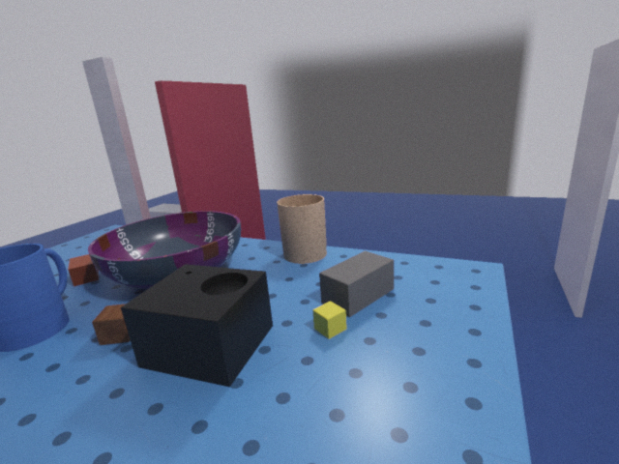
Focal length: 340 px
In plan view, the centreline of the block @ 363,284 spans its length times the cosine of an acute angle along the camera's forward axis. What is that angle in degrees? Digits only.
50
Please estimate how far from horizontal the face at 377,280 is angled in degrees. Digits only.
90
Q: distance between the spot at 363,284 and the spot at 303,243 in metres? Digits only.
0.168
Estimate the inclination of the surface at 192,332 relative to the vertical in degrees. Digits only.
0
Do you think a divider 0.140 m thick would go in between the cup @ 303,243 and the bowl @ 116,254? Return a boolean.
false
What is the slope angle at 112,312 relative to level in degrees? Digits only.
0
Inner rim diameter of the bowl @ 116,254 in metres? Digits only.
0.220
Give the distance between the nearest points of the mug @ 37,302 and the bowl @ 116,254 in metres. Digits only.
0.034
